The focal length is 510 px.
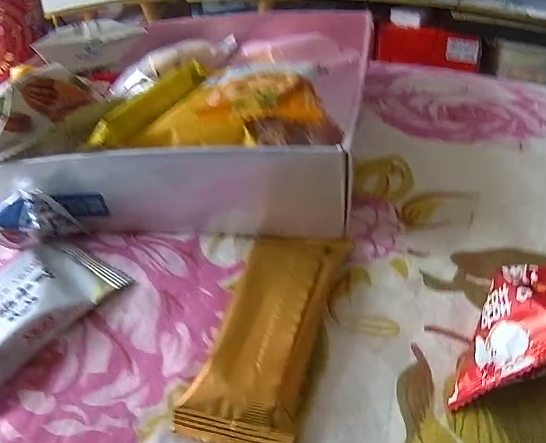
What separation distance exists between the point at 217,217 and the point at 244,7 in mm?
1028

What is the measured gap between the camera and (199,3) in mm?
1145

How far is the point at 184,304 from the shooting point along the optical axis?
7.78 inches

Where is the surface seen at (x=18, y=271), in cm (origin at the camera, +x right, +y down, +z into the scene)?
(-11.5, 1.7, 20.8)

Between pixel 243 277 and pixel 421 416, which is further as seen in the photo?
pixel 243 277

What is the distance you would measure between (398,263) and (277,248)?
0.166ft

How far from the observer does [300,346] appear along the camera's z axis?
0.169 meters

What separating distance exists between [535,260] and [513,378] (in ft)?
0.265

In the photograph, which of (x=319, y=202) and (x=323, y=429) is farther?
(x=319, y=202)

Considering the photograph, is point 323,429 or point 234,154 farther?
point 234,154

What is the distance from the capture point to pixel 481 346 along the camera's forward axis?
15.5 cm

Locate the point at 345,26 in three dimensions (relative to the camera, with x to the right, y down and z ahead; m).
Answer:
(0.047, -0.140, 0.338)

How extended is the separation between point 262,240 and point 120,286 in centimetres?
6.4

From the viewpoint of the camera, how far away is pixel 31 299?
0.191 metres

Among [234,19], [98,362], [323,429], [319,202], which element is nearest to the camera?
[323,429]

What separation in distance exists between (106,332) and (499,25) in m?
1.065

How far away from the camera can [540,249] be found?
210mm

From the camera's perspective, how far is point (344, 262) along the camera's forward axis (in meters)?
0.210

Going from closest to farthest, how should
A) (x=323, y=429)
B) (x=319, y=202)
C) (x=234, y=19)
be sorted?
(x=323, y=429) → (x=319, y=202) → (x=234, y=19)

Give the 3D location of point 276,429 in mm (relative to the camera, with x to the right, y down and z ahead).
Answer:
(0, 64, 148)

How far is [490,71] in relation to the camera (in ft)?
3.490

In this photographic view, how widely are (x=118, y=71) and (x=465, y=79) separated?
0.245 metres

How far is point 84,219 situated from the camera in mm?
232
